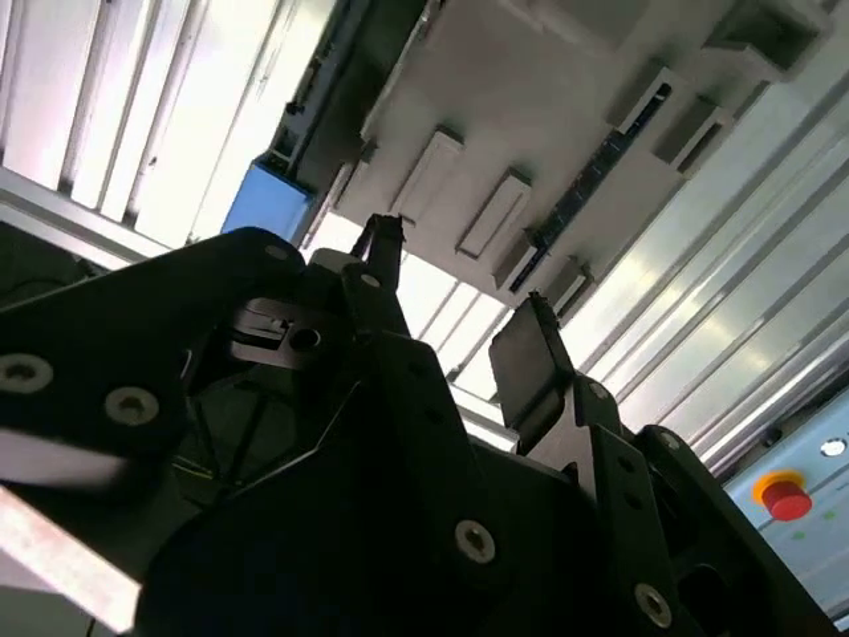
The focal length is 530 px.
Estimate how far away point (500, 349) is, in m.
0.15
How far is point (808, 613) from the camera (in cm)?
8.4
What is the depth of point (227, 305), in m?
0.09
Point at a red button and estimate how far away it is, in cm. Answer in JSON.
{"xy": [788, 503], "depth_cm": 37.7}
